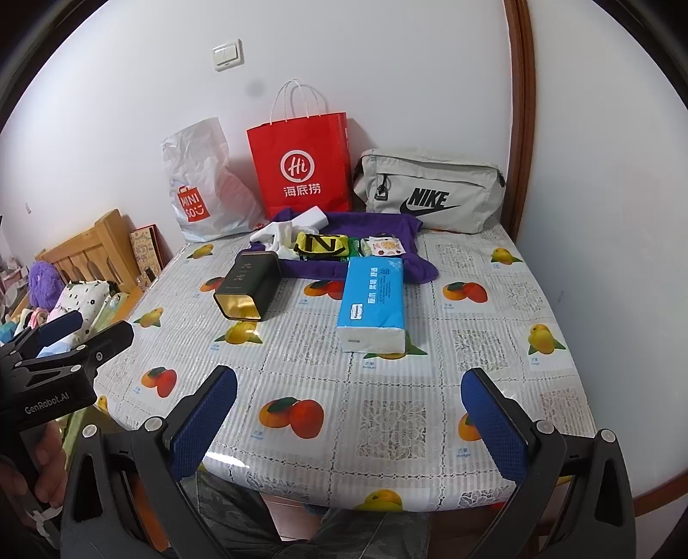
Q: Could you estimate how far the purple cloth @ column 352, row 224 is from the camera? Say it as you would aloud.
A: Six hundred twenty-three millimetres
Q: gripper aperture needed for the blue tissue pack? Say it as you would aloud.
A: Eighty-three millimetres
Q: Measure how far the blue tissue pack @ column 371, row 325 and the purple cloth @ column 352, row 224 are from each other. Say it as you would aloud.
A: Three hundred fifty-nine millimetres
